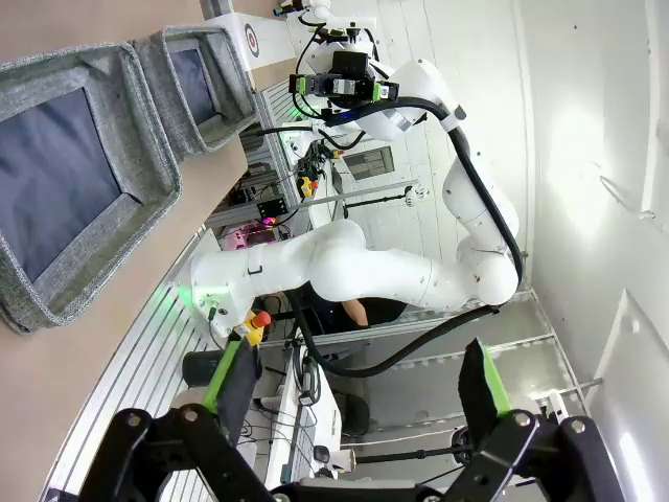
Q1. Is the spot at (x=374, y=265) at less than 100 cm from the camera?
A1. Yes

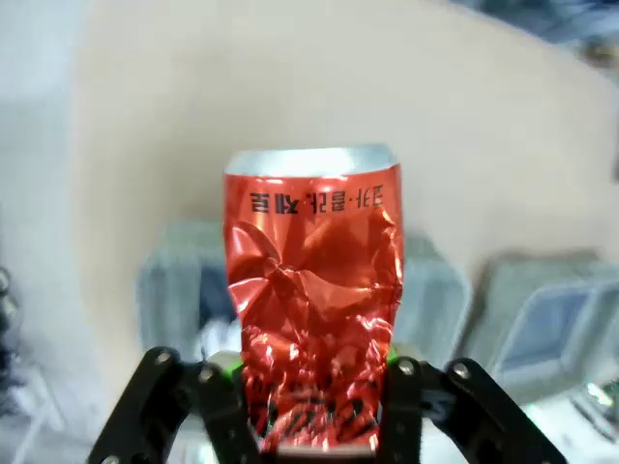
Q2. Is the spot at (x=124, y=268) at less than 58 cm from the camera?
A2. Yes

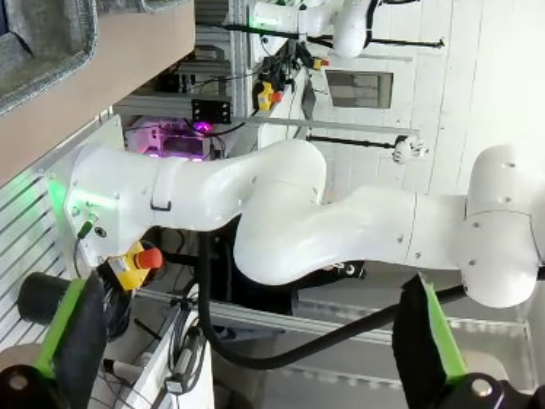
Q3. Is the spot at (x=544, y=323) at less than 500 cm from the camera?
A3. Yes

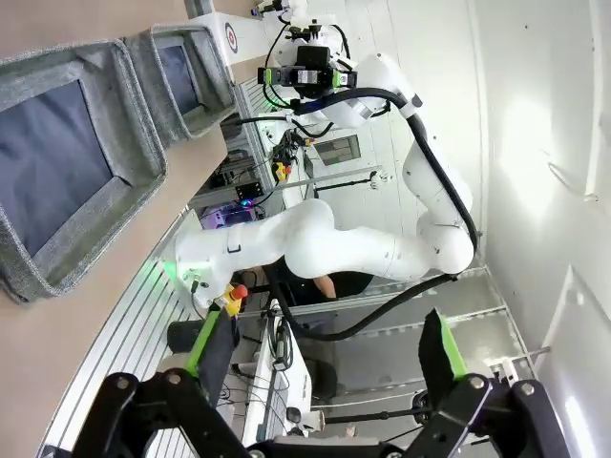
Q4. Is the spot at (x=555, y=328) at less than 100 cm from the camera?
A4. No

